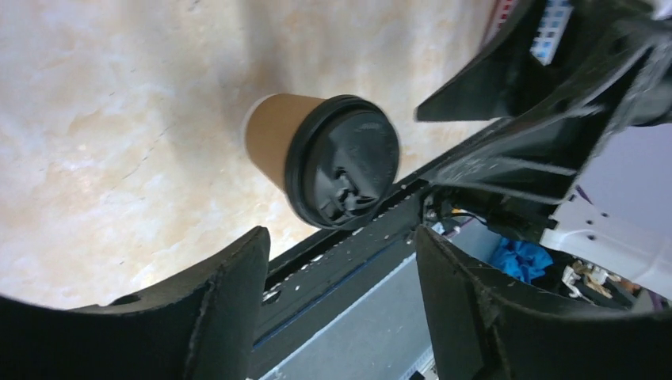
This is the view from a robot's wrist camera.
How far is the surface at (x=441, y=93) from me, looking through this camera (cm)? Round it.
26cm
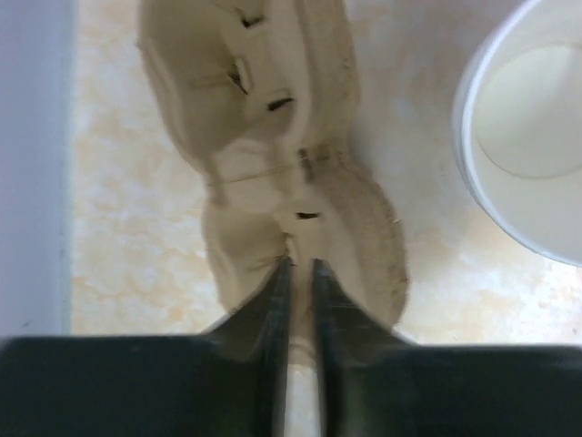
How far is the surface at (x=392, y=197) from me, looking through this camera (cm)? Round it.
26cm
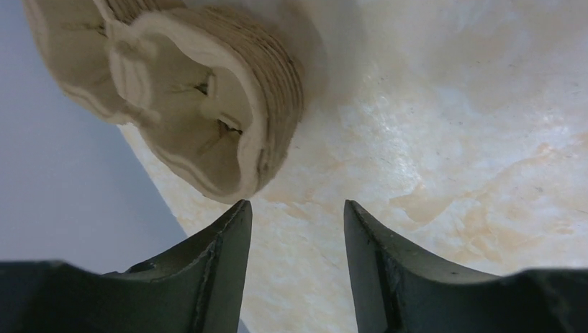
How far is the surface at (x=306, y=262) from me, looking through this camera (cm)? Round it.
32cm
